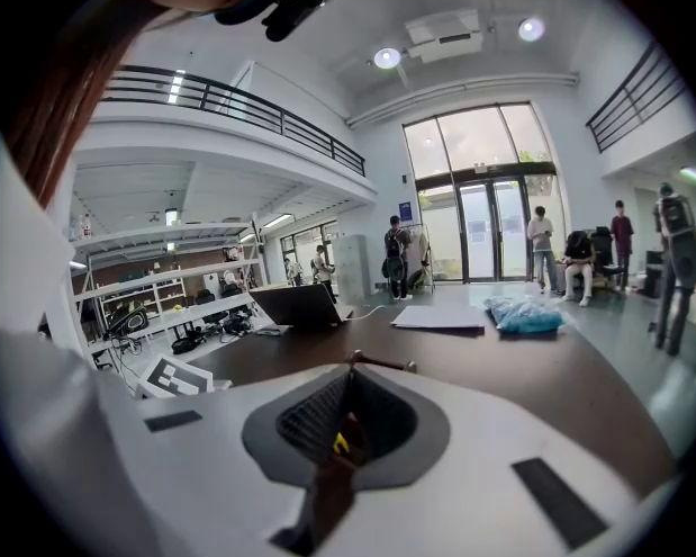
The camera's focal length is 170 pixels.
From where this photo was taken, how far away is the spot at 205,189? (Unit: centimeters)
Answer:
Estimated at 213.9 cm.
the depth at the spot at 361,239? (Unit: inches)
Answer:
Depth: 165.1 in.
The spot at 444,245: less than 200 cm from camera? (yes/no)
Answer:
No.
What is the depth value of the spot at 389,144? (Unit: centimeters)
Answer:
Approximately 351.2 cm.
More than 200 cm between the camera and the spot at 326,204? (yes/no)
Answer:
Yes.
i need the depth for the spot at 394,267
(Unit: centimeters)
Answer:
Approximately 327.6 cm.
